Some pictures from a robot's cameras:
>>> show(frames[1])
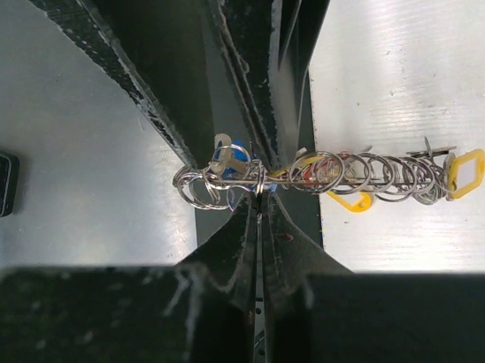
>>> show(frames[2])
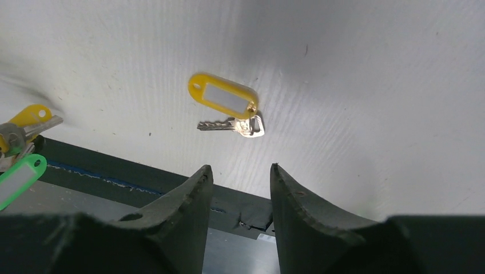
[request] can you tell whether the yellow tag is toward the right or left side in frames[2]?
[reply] Left
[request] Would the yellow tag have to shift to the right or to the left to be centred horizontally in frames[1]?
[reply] Left
